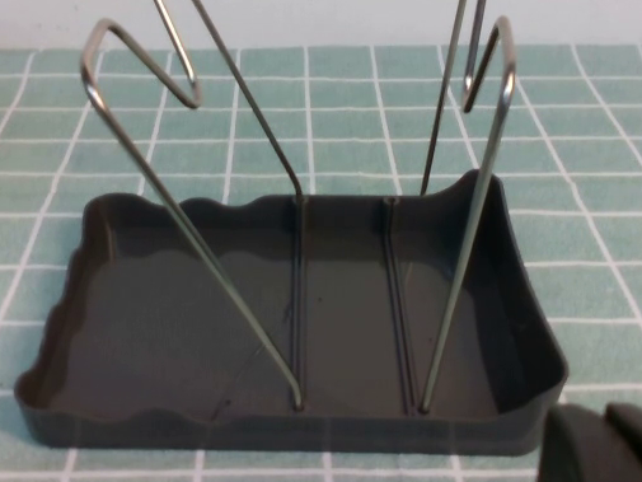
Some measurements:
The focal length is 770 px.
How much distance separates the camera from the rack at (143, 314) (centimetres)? 36.0 cm
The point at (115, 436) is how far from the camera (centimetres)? 29.8 cm
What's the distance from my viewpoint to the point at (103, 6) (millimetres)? 571 mm
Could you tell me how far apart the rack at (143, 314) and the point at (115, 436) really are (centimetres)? 7.5 cm
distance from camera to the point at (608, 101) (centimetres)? 53.5 cm
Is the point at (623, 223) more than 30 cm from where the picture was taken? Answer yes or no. Yes
